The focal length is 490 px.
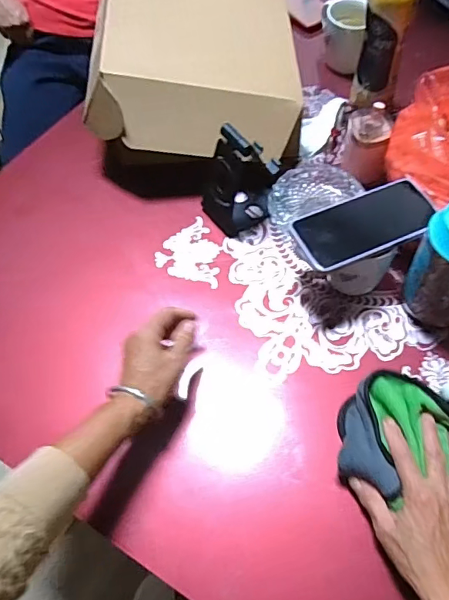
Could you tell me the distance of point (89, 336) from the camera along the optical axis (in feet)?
2.10

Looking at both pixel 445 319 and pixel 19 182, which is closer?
pixel 445 319

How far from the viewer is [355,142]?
655 millimetres

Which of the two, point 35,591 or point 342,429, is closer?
point 342,429

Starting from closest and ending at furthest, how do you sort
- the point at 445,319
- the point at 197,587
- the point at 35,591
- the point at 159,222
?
the point at 197,587 → the point at 445,319 → the point at 159,222 → the point at 35,591

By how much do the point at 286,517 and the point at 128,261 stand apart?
0.39 meters

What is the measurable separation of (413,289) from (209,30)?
17.82 inches

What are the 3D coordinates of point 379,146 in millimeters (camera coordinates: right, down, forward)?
(206, -203, 645)

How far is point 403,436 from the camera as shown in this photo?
1.479ft

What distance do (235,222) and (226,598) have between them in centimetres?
44.0

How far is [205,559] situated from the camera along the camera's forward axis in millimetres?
447

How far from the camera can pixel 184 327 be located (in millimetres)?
514

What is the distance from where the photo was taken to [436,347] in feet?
1.79

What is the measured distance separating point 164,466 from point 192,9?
2.028 ft

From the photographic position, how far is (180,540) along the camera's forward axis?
1.493 ft

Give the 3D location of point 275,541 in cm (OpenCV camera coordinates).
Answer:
(5.0, 23.4, 45.7)

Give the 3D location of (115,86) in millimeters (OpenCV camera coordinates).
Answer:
(-128, -254, 615)

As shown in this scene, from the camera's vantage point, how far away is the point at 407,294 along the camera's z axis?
1.834ft

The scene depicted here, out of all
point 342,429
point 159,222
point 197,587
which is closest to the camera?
point 197,587

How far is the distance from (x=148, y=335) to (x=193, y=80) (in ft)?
1.15

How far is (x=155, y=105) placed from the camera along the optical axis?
634mm

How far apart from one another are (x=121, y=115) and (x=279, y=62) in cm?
22.9

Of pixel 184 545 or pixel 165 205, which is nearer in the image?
pixel 184 545
